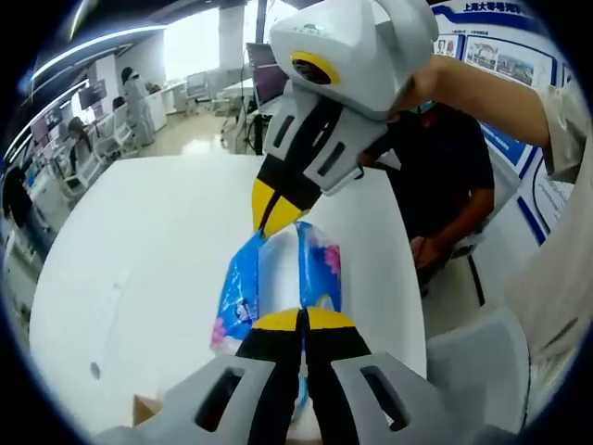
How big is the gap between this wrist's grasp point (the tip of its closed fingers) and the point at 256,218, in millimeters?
73

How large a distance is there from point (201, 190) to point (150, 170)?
301 millimetres

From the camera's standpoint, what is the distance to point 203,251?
332mm

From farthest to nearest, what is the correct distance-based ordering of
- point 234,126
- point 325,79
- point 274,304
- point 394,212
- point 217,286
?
point 234,126 > point 394,212 > point 217,286 > point 274,304 > point 325,79

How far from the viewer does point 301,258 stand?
0.488 feet

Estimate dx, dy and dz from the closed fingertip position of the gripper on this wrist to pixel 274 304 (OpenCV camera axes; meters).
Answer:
(-0.018, 0.008, 0.002)

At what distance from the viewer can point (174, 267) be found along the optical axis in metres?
0.301

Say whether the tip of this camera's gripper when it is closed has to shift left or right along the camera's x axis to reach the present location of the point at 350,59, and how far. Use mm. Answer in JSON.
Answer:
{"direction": "right", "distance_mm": 22}

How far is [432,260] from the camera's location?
1.877 ft

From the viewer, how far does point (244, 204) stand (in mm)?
422

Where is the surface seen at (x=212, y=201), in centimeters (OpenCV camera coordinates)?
(-21.3, -4.5, 42.1)

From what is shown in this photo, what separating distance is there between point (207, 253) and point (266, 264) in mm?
236

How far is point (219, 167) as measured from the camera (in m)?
0.518

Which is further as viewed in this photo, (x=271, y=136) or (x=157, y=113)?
(x=157, y=113)

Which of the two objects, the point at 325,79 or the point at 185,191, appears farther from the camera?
the point at 185,191

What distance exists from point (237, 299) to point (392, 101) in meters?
0.157

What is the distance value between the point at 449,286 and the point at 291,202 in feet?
5.078

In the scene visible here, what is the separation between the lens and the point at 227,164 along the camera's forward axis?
52.9 centimetres

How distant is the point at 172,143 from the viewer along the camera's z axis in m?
2.394

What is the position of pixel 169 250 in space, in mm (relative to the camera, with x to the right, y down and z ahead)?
(-272, 61, 323)

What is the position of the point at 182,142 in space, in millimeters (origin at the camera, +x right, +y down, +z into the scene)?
(-1864, -1199, 2398)

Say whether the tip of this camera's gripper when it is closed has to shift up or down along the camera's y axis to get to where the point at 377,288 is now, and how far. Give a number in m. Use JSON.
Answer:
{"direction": "down", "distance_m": 0.067}

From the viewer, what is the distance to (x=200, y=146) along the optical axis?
7.519 feet

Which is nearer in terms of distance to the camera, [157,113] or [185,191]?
[185,191]

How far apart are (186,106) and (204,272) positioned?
14.975ft

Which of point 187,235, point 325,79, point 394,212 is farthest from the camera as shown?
point 394,212

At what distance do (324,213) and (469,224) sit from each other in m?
0.514
